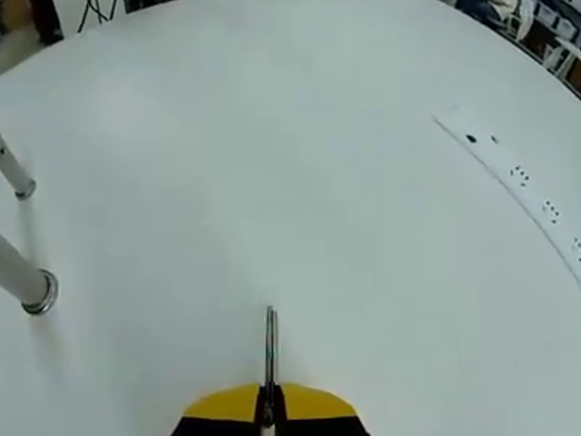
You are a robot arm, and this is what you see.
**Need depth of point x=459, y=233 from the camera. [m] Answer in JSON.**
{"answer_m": 0.18}

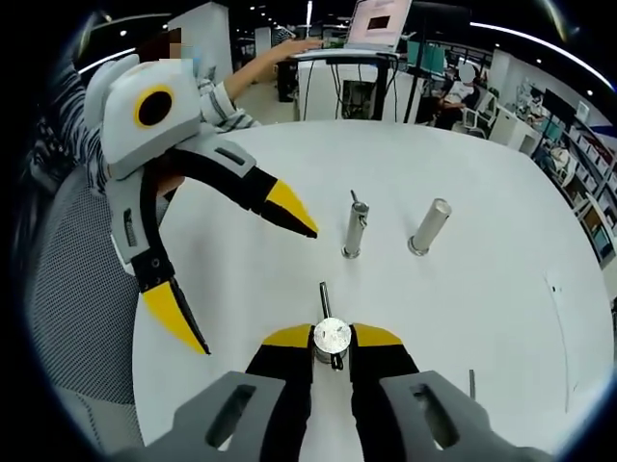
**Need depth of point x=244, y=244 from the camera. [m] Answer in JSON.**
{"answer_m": 0.21}

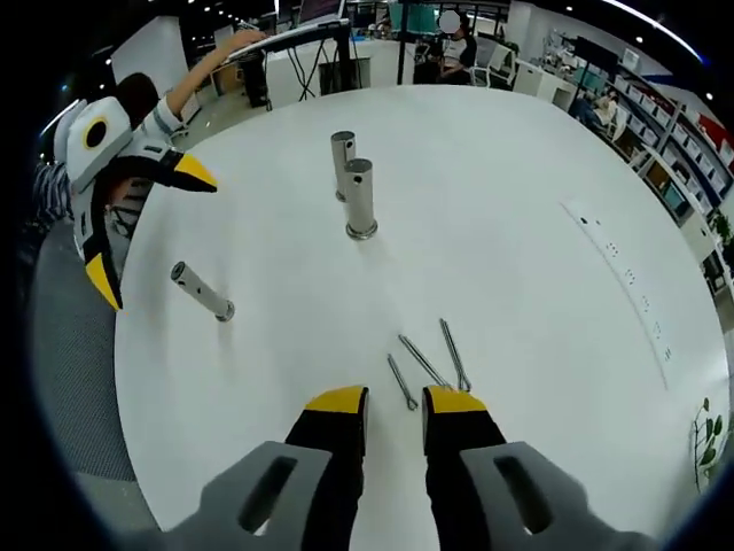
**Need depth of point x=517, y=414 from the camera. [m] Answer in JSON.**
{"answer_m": 0.13}

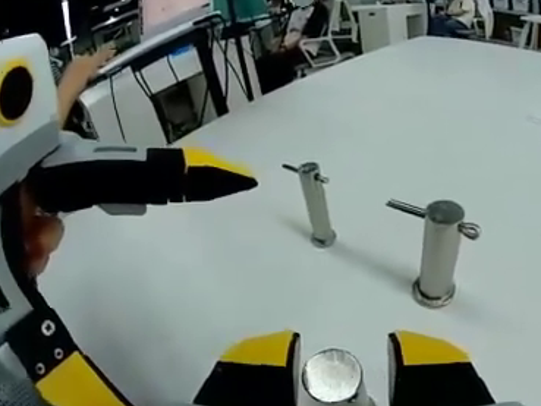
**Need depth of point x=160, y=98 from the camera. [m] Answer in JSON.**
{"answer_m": 2.26}

